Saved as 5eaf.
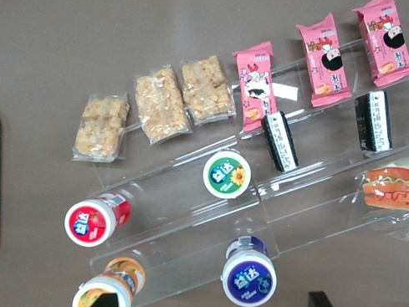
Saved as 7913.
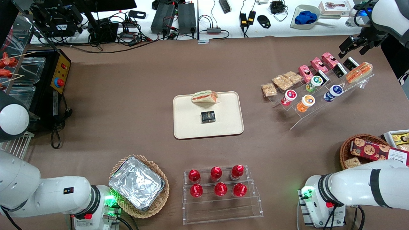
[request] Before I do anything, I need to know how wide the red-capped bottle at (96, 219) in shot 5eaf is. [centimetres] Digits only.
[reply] 5.1
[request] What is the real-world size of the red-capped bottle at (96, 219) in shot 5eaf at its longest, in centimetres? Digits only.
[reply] 9.2
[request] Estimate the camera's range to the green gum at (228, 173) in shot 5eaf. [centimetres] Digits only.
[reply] 37.5
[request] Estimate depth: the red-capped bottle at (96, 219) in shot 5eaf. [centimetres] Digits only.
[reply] 37.9
